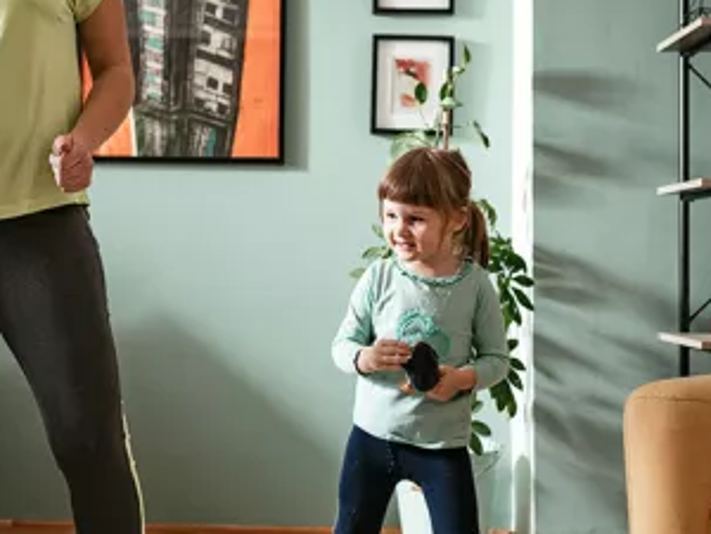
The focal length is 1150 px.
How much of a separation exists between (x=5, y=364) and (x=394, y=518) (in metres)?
1.10

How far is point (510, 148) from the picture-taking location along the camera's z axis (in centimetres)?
310

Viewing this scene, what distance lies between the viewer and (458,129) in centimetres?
309

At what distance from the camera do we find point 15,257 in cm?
150

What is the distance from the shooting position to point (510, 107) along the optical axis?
310cm

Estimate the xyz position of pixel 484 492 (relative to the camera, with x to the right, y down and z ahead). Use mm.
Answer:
(315, 561, 2972)

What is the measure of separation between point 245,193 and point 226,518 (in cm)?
86

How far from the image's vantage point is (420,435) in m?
1.86

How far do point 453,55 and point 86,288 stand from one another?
177 centimetres

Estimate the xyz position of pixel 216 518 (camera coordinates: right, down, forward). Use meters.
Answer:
(-0.37, 0.66, 3.05)

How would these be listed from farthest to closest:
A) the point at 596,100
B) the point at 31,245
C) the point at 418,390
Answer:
the point at 596,100, the point at 418,390, the point at 31,245

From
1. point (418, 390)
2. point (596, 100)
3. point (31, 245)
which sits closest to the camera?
point (31, 245)

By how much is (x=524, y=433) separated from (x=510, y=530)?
0.26m

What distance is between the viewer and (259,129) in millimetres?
3035

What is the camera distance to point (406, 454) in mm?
1884

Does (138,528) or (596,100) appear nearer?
(138,528)

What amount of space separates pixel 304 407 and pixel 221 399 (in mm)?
219

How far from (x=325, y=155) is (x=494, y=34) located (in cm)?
55

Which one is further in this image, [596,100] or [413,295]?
[596,100]

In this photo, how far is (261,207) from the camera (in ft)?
10.0

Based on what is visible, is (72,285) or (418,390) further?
(418,390)

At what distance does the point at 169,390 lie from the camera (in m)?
3.03

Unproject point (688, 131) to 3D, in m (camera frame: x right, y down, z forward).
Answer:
(0.79, -0.33, 2.89)
